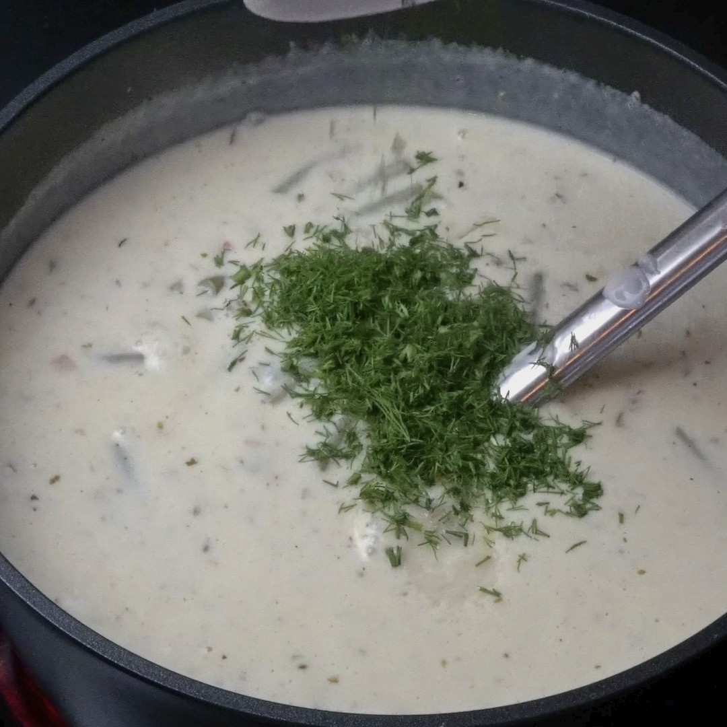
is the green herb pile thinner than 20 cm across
Yes.
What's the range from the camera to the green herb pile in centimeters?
41.5 cm.
